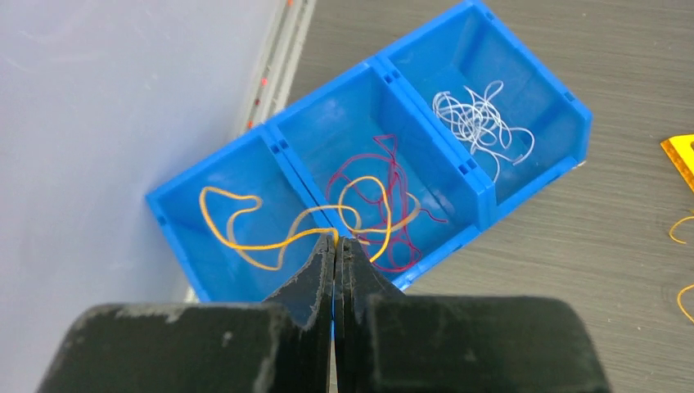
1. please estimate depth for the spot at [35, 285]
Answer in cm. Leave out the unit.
27.3
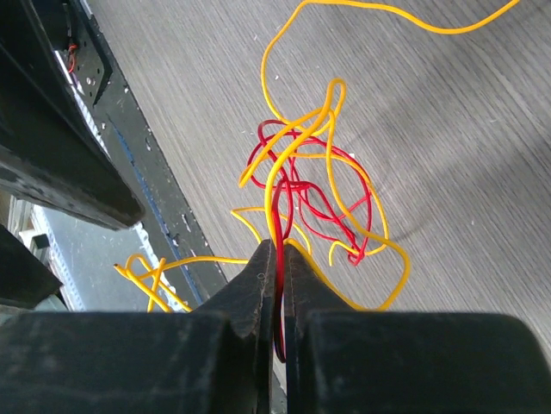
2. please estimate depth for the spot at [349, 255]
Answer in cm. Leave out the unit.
25.6
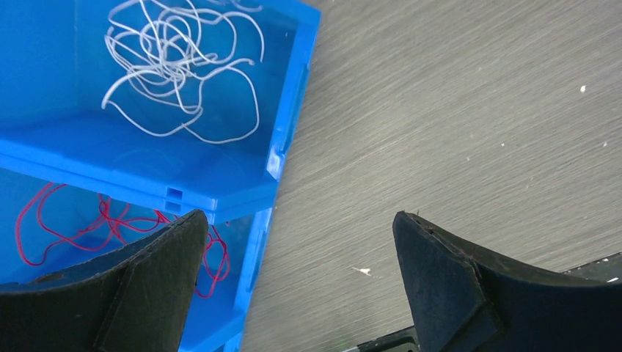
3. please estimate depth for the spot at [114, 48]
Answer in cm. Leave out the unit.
29.7
